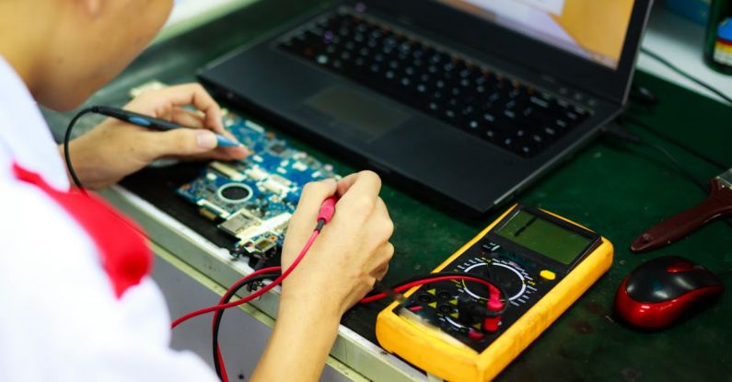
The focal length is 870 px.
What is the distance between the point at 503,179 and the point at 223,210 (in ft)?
1.03

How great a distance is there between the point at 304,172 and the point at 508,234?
26cm

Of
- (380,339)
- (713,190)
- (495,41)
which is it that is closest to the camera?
(380,339)

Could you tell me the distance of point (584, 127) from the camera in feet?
3.43

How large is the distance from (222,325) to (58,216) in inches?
13.8

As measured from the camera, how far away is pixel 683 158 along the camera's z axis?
1.05 metres

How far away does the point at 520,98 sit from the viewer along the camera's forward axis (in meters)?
1.09

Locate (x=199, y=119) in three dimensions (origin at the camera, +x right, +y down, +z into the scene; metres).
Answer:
(-0.21, -0.09, 1.07)

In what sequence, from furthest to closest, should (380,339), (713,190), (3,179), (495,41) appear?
(495,41), (713,190), (380,339), (3,179)

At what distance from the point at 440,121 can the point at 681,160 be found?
0.29 m

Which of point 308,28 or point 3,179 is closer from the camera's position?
point 3,179

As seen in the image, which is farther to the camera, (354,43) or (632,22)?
(354,43)

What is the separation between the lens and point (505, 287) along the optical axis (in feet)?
2.67

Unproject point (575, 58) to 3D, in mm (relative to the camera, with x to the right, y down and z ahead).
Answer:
(264, -167, 1091)

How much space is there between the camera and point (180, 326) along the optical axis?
1048 mm

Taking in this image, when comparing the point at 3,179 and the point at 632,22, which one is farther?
the point at 632,22

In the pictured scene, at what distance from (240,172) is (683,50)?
67 cm

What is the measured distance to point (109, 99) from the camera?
1151 millimetres

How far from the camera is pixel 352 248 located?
32.7 inches

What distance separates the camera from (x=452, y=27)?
120 cm

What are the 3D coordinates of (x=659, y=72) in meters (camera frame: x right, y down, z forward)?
(0.41, -0.17, 1.21)

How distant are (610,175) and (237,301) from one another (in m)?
0.47

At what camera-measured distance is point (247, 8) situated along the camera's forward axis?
4.51 feet
